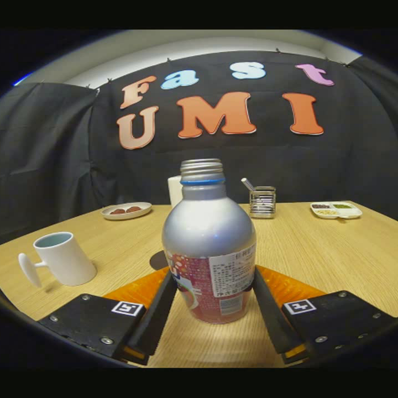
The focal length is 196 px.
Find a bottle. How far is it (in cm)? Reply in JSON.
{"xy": [209, 248], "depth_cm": 9.7}
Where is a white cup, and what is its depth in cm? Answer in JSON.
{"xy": [63, 258], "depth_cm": 15.4}
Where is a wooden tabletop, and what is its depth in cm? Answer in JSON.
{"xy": [348, 254], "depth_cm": 21.6}
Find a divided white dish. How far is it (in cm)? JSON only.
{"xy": [336, 209], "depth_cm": 40.8}
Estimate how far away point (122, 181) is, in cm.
93.9
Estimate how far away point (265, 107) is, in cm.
58.2
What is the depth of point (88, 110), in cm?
84.4
